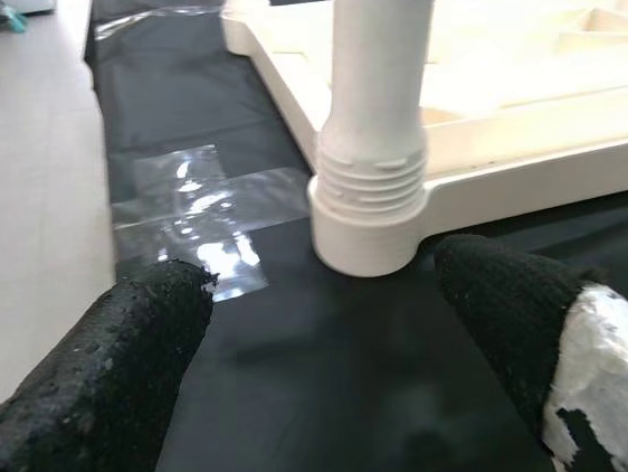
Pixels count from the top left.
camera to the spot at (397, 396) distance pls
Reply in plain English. The spot at (397, 396) sits 165 mm from the camera.
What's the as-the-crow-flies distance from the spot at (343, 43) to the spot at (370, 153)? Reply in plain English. Going straight from the spot at (343, 43) to the spot at (370, 153) covers 41 mm.
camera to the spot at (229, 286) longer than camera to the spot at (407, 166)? Yes
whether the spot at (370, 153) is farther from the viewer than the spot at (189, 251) No
